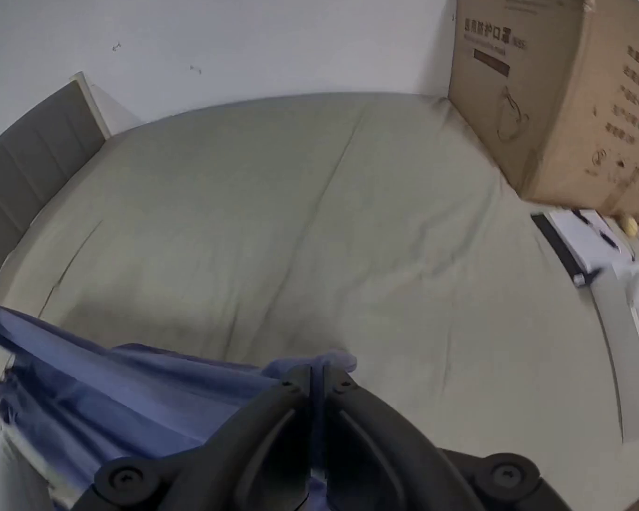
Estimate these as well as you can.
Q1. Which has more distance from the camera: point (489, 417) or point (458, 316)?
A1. point (458, 316)

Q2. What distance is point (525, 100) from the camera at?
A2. 357 mm

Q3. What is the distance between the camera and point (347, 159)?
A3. 518 mm

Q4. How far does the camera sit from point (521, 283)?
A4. 311 mm

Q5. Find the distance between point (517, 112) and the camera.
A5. 395 mm

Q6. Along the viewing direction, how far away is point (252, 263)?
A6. 367 mm

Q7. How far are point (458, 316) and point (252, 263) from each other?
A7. 282 mm

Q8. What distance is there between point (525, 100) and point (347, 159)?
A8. 394 mm

